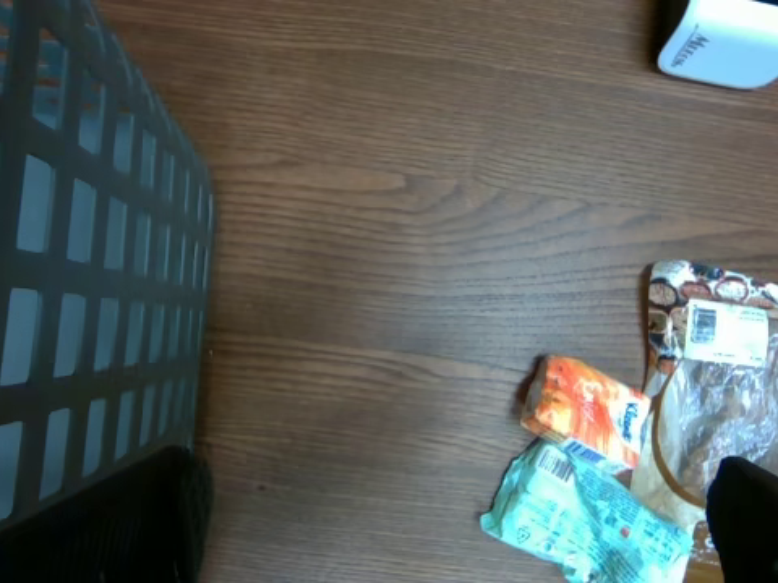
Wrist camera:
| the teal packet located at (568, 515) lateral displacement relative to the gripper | 0.073 m to the right |
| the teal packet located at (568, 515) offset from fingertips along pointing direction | 0.172 m |
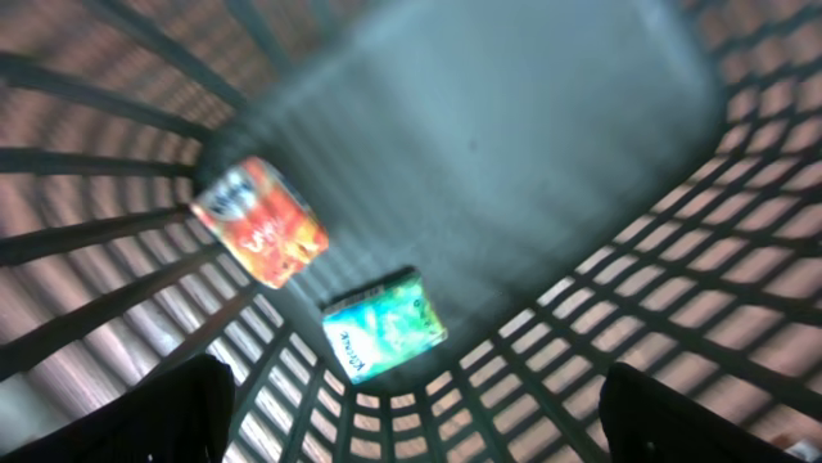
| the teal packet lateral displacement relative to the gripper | 0.020 m to the left |
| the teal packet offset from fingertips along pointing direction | 0.156 m |
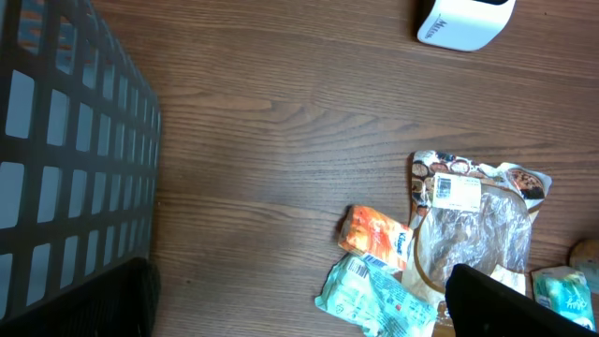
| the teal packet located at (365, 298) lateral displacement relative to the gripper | 0.073 m to the right |
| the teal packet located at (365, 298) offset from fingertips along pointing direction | 0.172 m |
